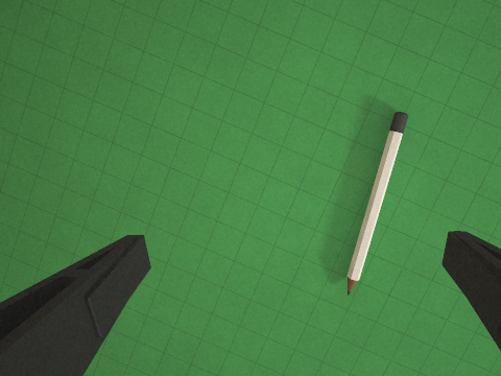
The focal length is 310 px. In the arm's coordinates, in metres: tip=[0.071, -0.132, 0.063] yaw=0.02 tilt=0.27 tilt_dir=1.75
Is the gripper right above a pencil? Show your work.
Pencil: pixel (376, 198)
Where the gripper would land: (300, 209)
Offset right in the picture ≈ 0.044 m
Offset up in the picture ≈ 0.007 m
Picture right, in the arm's axes = (cos(yaw), sin(yaw)) = (cos(0.02), sin(0.02)) = (1.000, 0.020)
Picture up, in the arm's axes = (-sin(yaw), cos(yaw)) = (-0.020, 1.000)
Move = offset right × picture right + offset up × picture up = 0.044 × (1.000, 0.020) + 0.007 × (-0.020, 1.000) = (0.044, 0.008) m
Goal = tip + move = (0.071, -0.132) + (0.044, 0.008) = (0.115, -0.124) m
Distance to move = √(0.044² + 0.008²) = 0.045 m
Lined up (within 0.02 m)? 0.045 ≥ 0.02, so no
